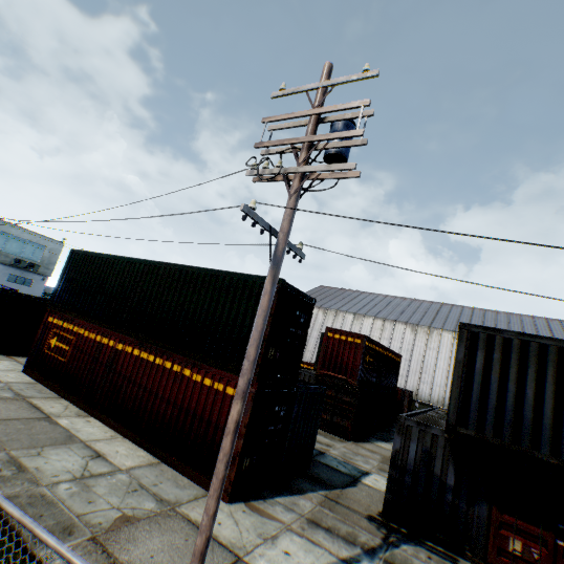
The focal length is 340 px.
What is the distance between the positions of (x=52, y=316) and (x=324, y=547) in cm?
1442

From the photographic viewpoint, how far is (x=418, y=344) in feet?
147

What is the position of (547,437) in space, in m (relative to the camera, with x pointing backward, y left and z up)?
(-8.17, -6.10, -3.55)

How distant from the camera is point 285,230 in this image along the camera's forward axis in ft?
19.9

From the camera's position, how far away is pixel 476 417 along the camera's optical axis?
8.88m

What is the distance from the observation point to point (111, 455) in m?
9.58

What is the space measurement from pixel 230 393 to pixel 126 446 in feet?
12.8

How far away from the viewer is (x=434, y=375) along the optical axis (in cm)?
4247

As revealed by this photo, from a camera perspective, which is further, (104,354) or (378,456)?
(378,456)

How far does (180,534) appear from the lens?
23.2ft

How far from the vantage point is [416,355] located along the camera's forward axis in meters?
44.4

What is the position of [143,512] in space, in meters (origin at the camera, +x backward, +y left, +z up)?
(-7.41, 3.01, -4.94)

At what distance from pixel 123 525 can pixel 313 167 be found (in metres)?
7.88

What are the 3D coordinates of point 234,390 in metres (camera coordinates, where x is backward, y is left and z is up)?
(-9.69, 1.37, -3.06)

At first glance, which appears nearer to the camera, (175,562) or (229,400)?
(175,562)

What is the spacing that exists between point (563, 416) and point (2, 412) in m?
15.3

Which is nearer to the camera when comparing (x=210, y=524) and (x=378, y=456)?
(x=210, y=524)

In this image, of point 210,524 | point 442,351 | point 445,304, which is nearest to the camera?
point 210,524

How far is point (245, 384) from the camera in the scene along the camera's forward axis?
18.4 ft

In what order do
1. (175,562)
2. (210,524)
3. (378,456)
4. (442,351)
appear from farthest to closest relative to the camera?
(442,351), (378,456), (175,562), (210,524)

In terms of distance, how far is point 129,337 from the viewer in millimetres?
12243

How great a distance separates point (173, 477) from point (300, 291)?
639 centimetres

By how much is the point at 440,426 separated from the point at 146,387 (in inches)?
406
